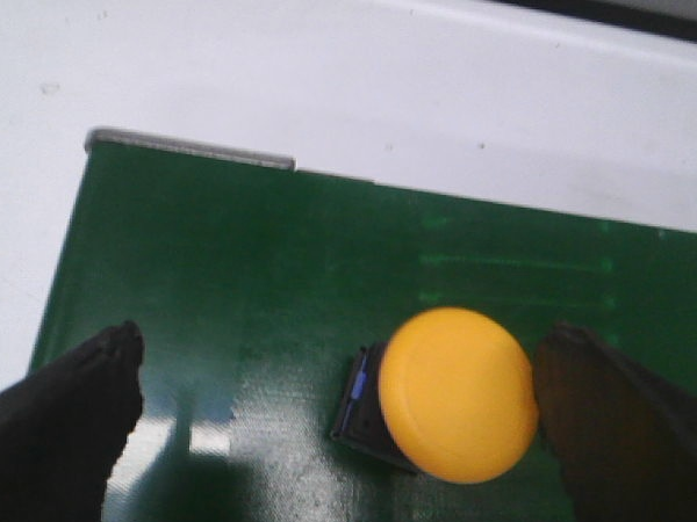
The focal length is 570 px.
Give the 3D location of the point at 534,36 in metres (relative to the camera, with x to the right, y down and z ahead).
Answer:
(0.119, -0.144, 0.361)

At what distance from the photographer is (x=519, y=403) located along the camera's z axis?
121 mm

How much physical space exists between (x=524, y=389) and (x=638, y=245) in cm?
14.8

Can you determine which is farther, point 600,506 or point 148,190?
point 148,190

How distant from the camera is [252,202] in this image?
8.57 inches

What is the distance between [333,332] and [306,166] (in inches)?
4.95

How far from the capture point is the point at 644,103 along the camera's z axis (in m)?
0.357

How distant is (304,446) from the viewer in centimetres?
19.4

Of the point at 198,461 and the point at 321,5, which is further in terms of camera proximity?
the point at 321,5

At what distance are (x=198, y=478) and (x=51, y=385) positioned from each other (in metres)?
0.120

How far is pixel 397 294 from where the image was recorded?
0.216 meters

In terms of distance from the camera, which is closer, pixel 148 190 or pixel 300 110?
pixel 148 190

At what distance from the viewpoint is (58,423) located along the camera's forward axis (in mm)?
77

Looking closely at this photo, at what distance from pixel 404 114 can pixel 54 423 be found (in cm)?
28.1

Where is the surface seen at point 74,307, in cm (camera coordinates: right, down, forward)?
(-9.3, 1.6, 19.6)

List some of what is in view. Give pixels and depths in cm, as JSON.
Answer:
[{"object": "yellow button", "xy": [459, 392], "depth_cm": 12.0}]

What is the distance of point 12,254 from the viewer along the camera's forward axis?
0.265 m

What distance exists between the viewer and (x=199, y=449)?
0.189 meters
